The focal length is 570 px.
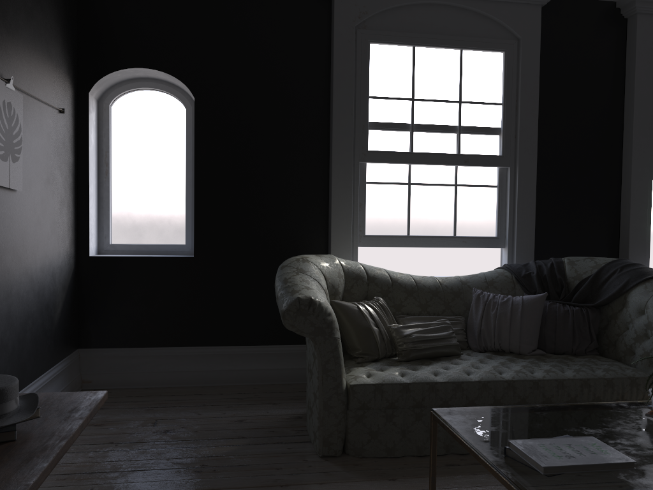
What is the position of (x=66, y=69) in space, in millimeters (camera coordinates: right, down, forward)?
(-1950, -1399, 4243)

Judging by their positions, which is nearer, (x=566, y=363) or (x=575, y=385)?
(x=575, y=385)

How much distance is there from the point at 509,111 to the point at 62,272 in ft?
12.8

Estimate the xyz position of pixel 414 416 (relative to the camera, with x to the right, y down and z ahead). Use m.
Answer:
(0.52, 0.95, 3.34)

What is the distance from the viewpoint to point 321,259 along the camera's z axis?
405 cm

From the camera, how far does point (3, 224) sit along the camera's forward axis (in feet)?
10.2

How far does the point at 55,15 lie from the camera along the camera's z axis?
398cm

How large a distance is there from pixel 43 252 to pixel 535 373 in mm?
3302

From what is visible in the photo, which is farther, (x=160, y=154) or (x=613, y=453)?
(x=160, y=154)

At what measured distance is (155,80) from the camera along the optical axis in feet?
16.1

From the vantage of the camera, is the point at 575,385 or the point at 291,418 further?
the point at 291,418

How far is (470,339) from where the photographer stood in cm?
418

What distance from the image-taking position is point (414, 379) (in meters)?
3.37

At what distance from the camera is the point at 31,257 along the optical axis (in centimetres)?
355

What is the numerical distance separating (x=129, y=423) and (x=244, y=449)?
3.08 feet

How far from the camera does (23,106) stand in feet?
11.1

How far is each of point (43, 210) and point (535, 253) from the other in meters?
4.07

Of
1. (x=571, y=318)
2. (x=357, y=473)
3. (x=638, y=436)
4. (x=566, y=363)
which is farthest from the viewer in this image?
(x=571, y=318)

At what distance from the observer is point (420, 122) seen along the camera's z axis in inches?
192

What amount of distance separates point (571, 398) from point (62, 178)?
3798mm

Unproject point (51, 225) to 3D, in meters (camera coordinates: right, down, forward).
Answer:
(-1.91, -0.21, 3.92)

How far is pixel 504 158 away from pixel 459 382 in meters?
2.40

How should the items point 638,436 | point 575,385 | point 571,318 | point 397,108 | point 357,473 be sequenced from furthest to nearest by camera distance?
point 397,108
point 571,318
point 575,385
point 357,473
point 638,436
